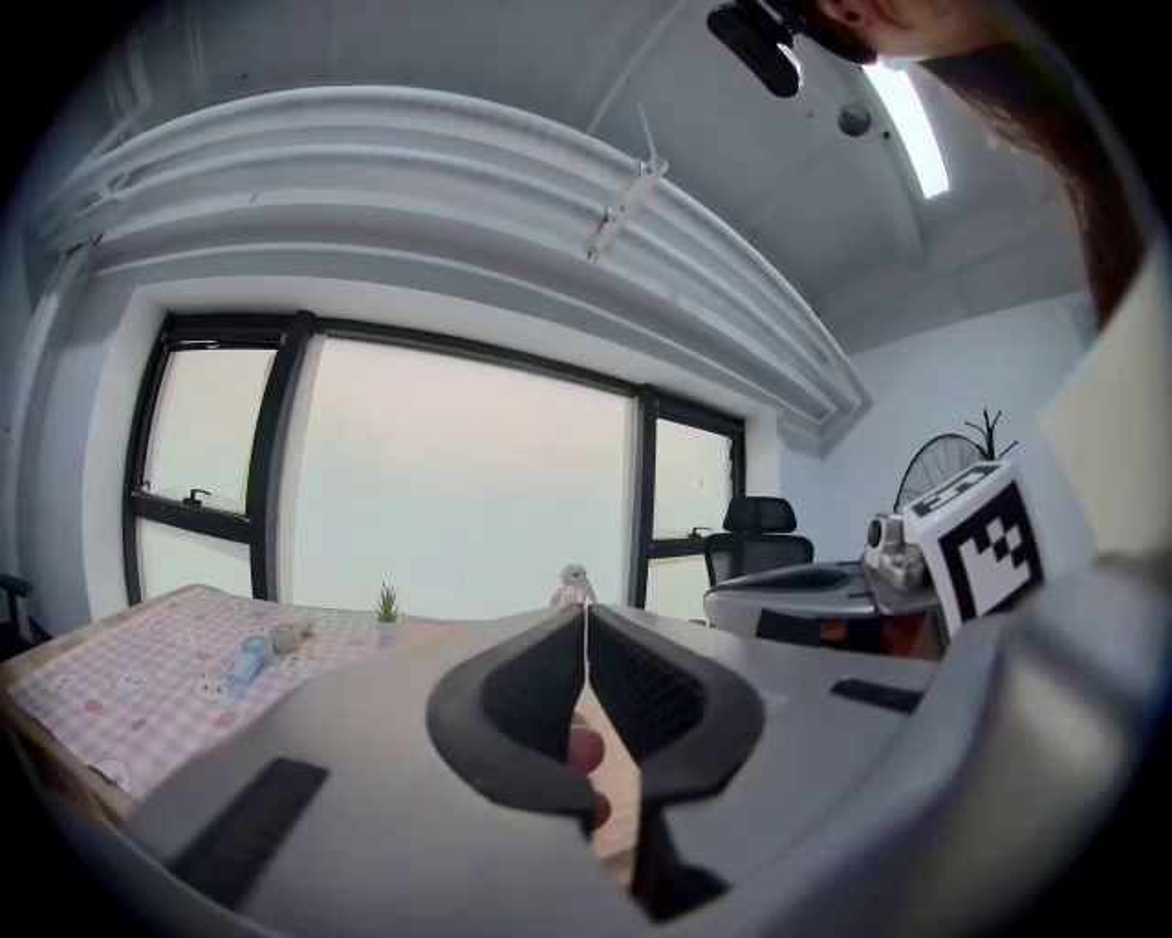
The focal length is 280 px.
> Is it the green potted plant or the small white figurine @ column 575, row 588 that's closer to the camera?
the green potted plant
